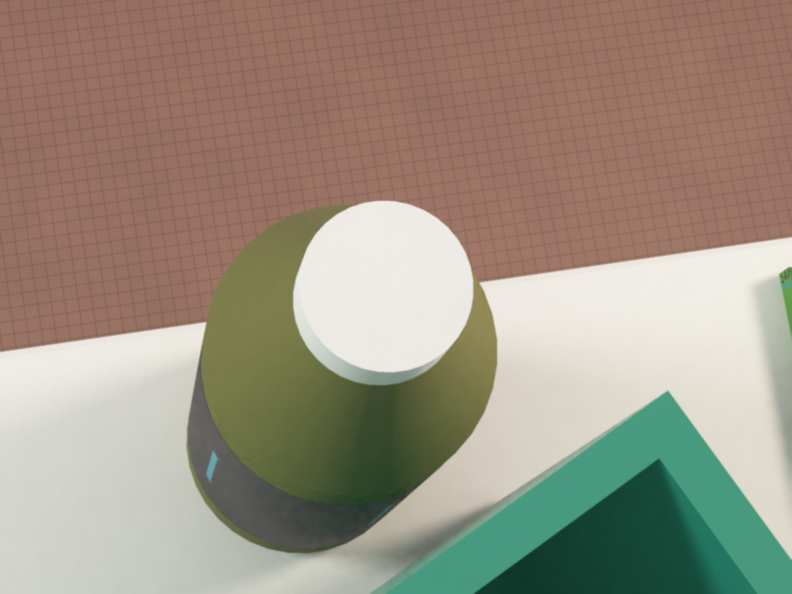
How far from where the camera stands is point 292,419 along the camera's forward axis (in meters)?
0.38

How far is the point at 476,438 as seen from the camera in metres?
0.53

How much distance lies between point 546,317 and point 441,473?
0.05m

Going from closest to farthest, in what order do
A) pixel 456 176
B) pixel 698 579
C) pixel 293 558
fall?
pixel 698 579 → pixel 293 558 → pixel 456 176

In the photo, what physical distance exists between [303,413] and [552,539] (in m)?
0.11

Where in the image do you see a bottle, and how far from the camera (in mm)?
[337,373], 353 mm

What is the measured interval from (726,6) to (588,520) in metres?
0.97

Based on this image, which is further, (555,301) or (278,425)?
(555,301)

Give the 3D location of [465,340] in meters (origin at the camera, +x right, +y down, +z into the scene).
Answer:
(0.013, 0.008, 0.379)

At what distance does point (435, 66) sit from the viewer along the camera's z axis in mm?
1309

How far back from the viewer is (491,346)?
1.306 feet

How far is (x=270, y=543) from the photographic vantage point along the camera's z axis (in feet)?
1.65

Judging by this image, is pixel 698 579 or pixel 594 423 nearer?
pixel 698 579

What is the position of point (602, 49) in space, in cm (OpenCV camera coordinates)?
(13.6, -16.2, 132.6)

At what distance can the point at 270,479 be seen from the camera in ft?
1.32

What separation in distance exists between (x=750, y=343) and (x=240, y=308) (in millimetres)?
202

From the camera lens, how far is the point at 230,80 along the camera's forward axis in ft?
4.23

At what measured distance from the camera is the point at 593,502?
35.4 centimetres
